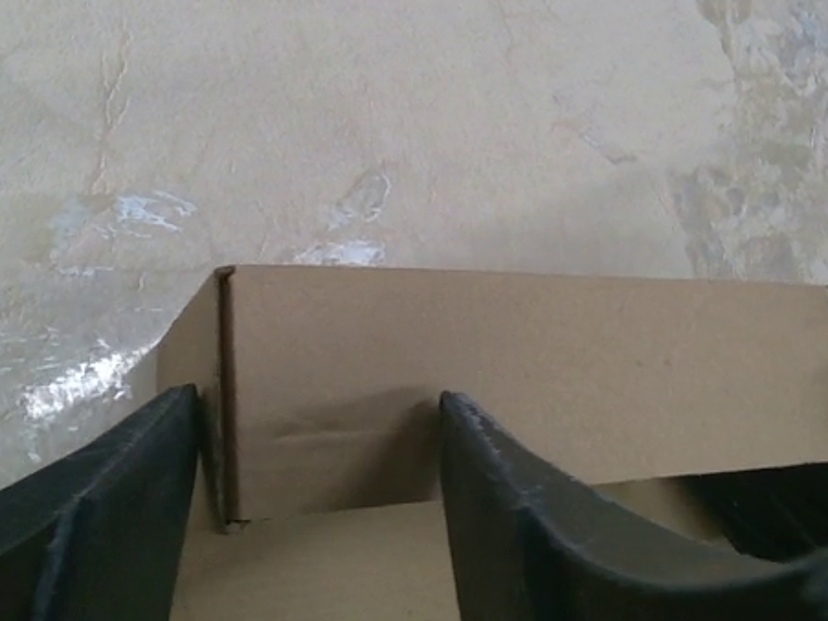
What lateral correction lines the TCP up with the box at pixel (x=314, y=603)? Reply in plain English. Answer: To be in line with the box, the fingertips should slide 0.2 inches to the left.
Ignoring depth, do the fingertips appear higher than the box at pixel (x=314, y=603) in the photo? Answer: Yes.
